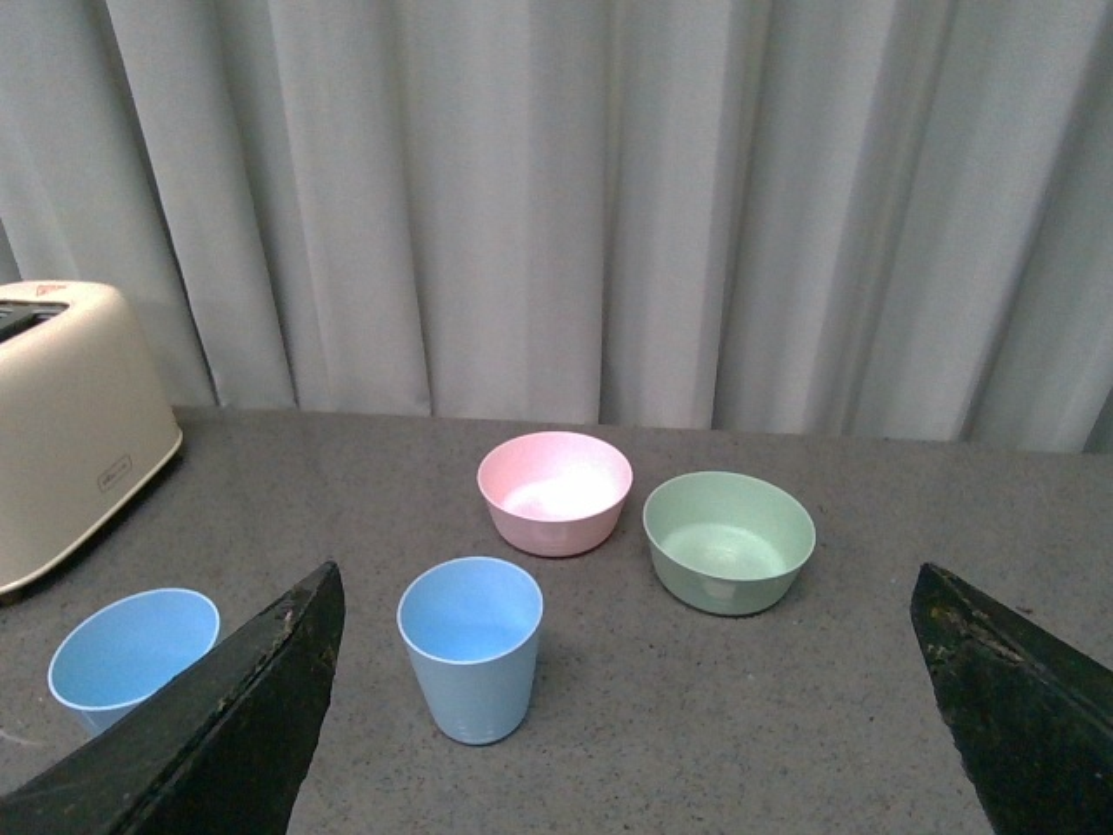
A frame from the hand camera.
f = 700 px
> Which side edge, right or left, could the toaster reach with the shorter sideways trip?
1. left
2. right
1.
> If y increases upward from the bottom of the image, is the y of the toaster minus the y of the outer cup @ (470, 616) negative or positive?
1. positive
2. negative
1.
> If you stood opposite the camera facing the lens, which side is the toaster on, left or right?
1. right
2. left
1.
